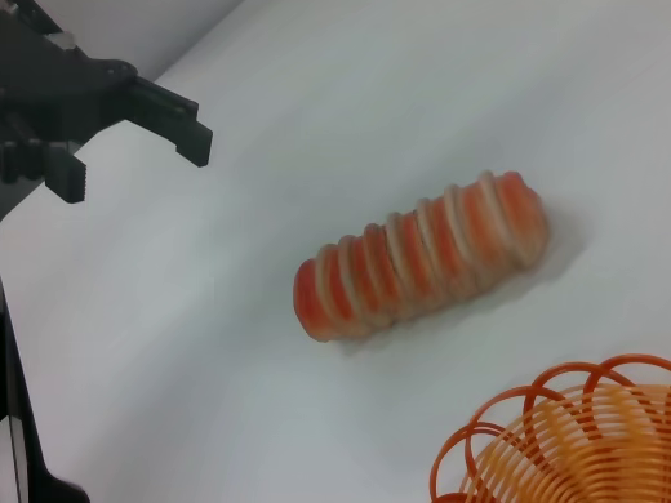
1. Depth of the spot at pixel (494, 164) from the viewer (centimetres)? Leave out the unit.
47.4
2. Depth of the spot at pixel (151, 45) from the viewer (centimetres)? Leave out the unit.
87.9
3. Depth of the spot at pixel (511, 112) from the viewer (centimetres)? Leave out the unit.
49.7
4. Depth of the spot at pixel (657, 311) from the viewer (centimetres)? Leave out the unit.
35.0
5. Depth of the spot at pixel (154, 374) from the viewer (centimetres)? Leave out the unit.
53.5
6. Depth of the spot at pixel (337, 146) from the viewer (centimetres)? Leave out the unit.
58.6
